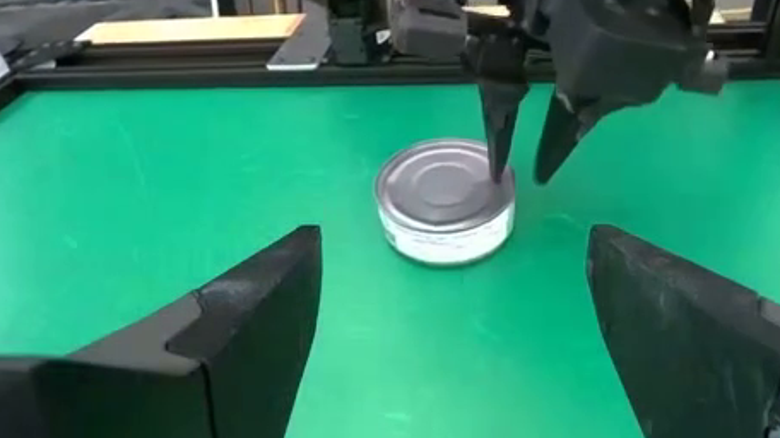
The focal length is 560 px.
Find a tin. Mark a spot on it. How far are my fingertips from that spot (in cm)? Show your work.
Where the fingertips would meet: at (461, 246), depth ≈ 11.0 cm
Tin: at (445, 207), depth ≈ 32.2 cm
Forward = object depth - fingertip depth = 32.2 - 11.0 = 21.2 cm
Right of the fingertips ≈ 1.0 cm
Down from the fingertips ≈ 1.5 cm
Distance = √(forward² + right² + down²) = √(21.2² + 1.0² + 1.5²) = 21.3 cm
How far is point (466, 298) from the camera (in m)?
0.31
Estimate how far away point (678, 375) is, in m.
0.07
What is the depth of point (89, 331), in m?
0.31
